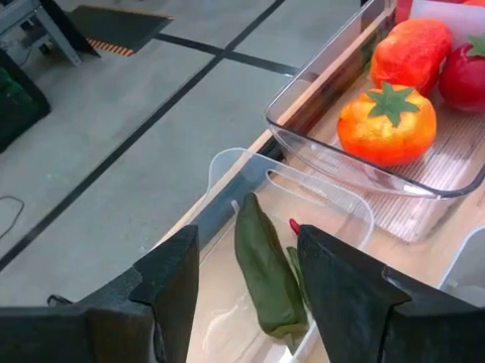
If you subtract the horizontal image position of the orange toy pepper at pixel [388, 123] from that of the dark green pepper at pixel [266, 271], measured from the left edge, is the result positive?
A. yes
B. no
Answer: B
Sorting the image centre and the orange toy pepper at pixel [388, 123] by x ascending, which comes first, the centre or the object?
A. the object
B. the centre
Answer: B
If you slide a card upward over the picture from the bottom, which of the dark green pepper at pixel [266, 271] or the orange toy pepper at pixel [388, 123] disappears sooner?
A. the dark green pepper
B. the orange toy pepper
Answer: A
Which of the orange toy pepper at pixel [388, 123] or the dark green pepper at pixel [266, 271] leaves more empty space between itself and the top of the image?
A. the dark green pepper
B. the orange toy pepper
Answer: A
